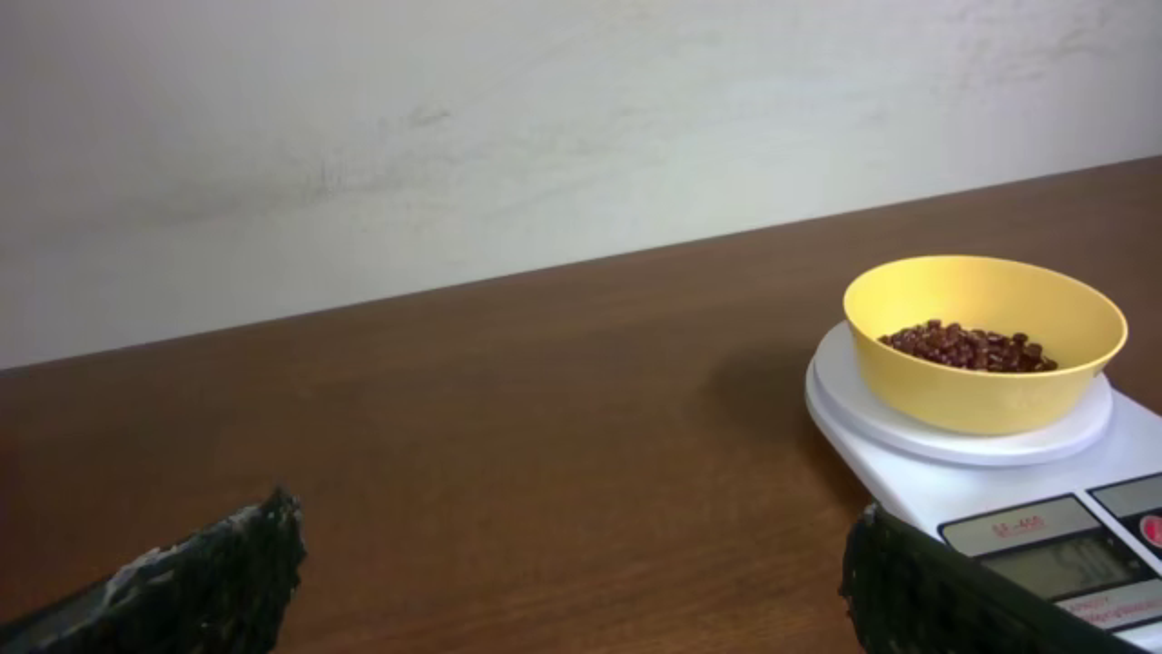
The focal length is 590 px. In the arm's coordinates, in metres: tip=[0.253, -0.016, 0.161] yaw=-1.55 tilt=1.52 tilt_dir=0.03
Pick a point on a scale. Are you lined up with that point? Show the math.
Scale: at (1039, 500)
Where the gripper would land if lowered vertically: below the image
Error right in the image ≈ 0.187 m
Error up in the image ≈ 0.127 m
Image right, in the arm's axes = (cos(yaw), sin(yaw)) = (cos(-1.55), sin(-1.55)) = (0.021, -1.000)
Image up, in the arm's axes = (-sin(yaw), cos(yaw)) = (1.000, 0.021)
Move = error right × image right + error up × image up = 0.187 × (0.021, -1.000) + 0.127 × (1.000, 0.021) = (0.131, -0.184) m
Target = tip + move = (0.253, -0.016) + (0.131, -0.184) = (0.384, -0.200) m
Distance to move = √(0.131² + (-0.184)²) = 0.226 m
Lined up (within 0.02 m)? 0.226 ≥ 0.02, so no
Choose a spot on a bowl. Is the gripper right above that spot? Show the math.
Bowl: at (1003, 297)
Where the gripper would land if lowered vertically: below the image
Error right in the image ≈ 0.226 m
Error up in the image ≈ 0.231 m
Image right, in the arm's axes = (cos(yaw), sin(yaw)) = (cos(-1.55), sin(-1.55)) = (0.021, -1.000)
Image up, in the arm's axes = (-sin(yaw), cos(yaw)) = (1.000, 0.021)
Move = error right × image right + error up × image up = 0.226 × (0.021, -1.000) + 0.231 × (1.000, 0.021) = (0.236, -0.221) m
Target = tip + move = (0.253, -0.016) + (0.236, -0.221) = (0.489, -0.237) m
Distance to move = √(0.236² + (-0.221)²) = 0.323 m
Lined up (within 0.02 m)? 0.323 ≥ 0.02, so no
